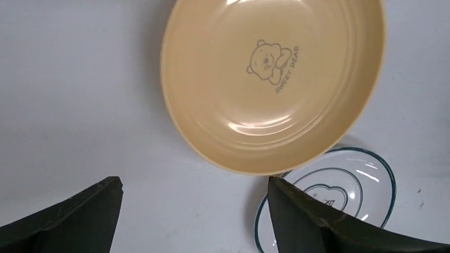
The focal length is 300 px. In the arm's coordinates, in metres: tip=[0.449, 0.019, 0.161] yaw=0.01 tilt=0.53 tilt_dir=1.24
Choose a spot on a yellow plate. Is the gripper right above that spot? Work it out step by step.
Yellow plate: at (273, 46)
Spot straight below the gripper: (172, 122)
Gap right in the picture ~ 0.096 m
Gap up in the picture ~ 0.054 m
Picture right, in the arm's axes = (cos(yaw), sin(yaw)) = (cos(0.01), sin(0.01)) = (1.000, 0.010)
Picture up, in the arm's axes = (-sin(yaw), cos(yaw)) = (-0.010, 1.000)
Move = gap right * picture right + gap up * picture up = 0.096 * (1.000, 0.010) + 0.054 * (-0.010, 1.000) = (0.095, 0.055) m
Target = tip + move = (0.449, 0.019) + (0.095, 0.055) = (0.544, 0.074) m
Distance to move = sqrt(0.095**2 + 0.055**2) = 0.110 m
Lined up (within 0.02 m)? 0.110 >= 0.02, so no
